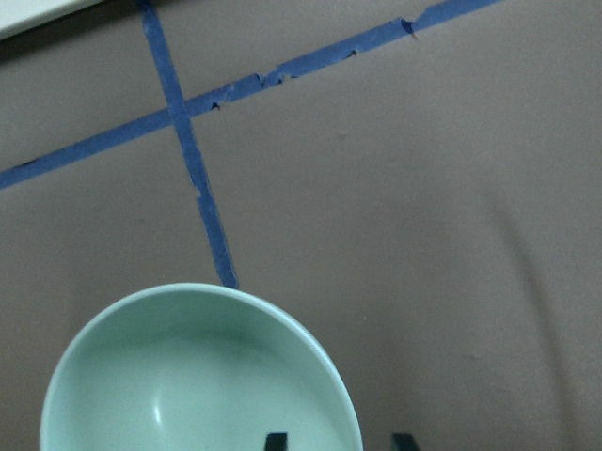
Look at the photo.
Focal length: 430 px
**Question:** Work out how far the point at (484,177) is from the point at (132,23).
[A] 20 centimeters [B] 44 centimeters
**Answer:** A

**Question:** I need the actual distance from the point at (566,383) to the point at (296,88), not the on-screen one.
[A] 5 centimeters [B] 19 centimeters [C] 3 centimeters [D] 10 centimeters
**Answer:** B

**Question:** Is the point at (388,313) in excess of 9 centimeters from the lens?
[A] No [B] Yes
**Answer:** B

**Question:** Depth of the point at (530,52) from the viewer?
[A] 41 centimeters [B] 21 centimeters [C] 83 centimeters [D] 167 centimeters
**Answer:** B

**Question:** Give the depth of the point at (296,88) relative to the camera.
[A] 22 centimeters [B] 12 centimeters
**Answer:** A

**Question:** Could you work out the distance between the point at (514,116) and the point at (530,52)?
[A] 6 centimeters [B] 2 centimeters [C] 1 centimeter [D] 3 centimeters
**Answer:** D

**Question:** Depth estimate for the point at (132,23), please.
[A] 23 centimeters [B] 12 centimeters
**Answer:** A

